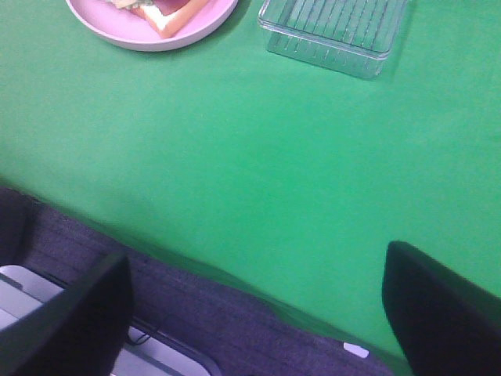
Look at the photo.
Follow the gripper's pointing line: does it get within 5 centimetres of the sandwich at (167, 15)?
No.
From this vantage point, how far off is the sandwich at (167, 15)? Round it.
The camera sees the sandwich at (167, 15) at a depth of 42 centimetres.
